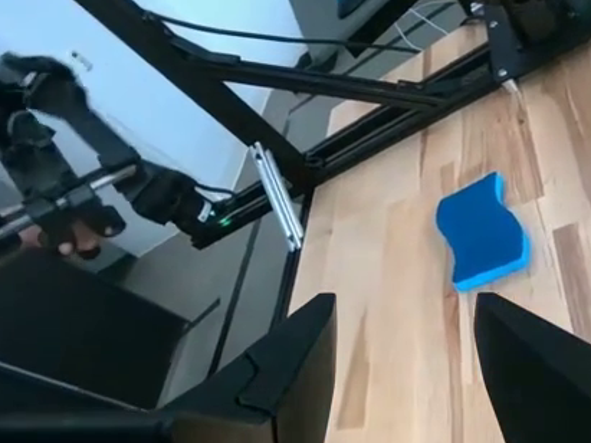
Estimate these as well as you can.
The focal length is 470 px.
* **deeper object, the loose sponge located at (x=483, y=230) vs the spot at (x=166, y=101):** the spot at (x=166, y=101)
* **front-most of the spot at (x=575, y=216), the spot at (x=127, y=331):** the spot at (x=575, y=216)
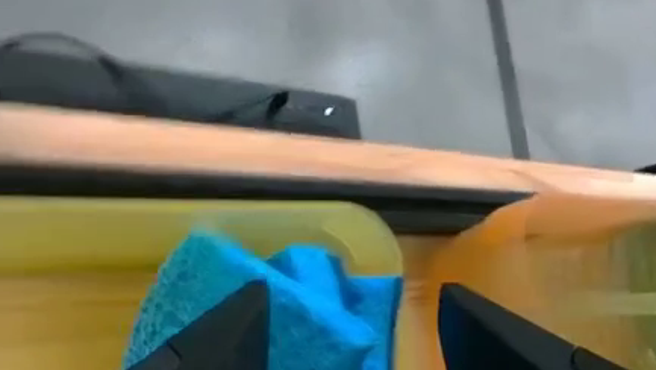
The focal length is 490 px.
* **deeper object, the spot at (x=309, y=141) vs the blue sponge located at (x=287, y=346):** the spot at (x=309, y=141)
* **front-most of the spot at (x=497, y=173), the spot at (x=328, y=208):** the spot at (x=328, y=208)
